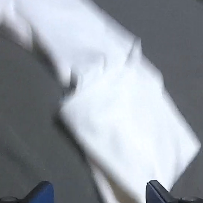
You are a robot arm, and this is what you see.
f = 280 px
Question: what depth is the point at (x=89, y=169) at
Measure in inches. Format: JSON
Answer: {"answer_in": 6.6}

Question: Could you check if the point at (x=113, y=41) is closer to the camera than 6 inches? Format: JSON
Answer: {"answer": false}

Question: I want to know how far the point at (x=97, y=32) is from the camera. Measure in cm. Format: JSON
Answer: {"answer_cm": 27.8}

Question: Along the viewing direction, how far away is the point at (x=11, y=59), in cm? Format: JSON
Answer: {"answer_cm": 20.7}

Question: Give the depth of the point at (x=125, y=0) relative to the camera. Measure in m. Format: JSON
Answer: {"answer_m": 0.371}

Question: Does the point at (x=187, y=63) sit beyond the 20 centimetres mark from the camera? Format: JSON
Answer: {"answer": true}

